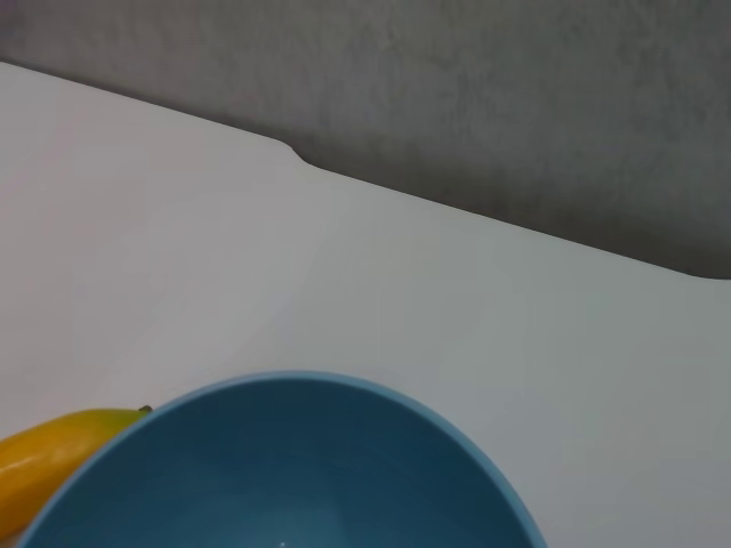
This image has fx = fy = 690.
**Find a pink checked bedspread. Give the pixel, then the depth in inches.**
not in frame

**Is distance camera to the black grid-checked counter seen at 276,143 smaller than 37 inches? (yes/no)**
no black grid-checked counter in view

**I want to know how far the counter seen at 344,287 is from the camera. I need it in inches. No need to be exact.**
18

